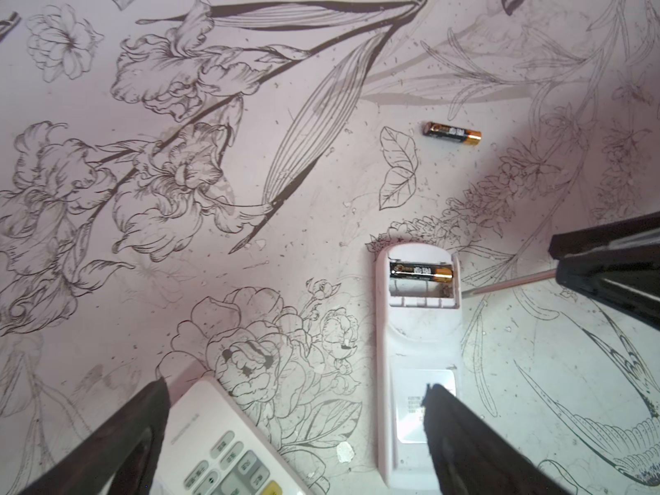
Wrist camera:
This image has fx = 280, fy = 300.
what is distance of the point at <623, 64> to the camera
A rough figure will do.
11 inches.

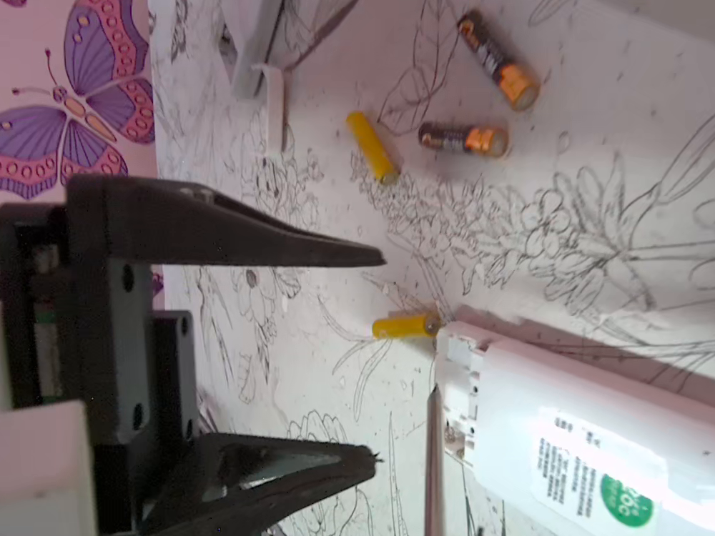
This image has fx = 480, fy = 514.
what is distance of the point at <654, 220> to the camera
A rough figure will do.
5 inches.

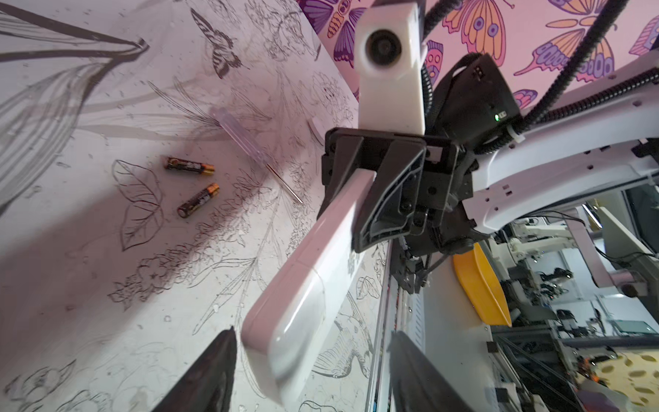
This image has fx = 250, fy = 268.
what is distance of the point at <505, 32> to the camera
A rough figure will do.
22 inches.

